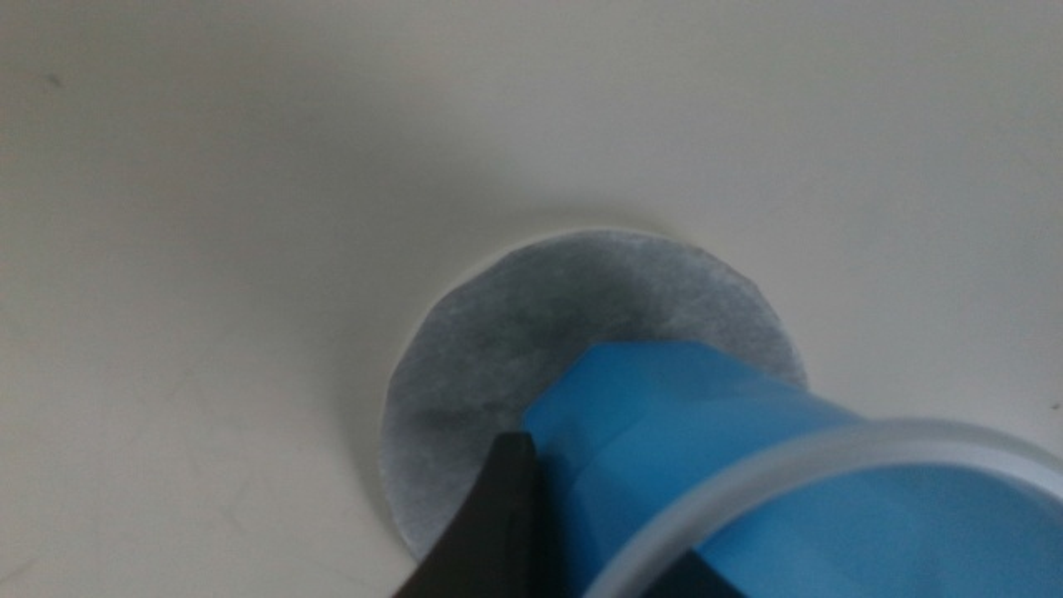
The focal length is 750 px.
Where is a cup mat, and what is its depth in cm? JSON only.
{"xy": [532, 339], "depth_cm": 14.1}
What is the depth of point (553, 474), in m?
0.10
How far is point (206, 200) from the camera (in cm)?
14.0
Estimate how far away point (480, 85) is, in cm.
14.2
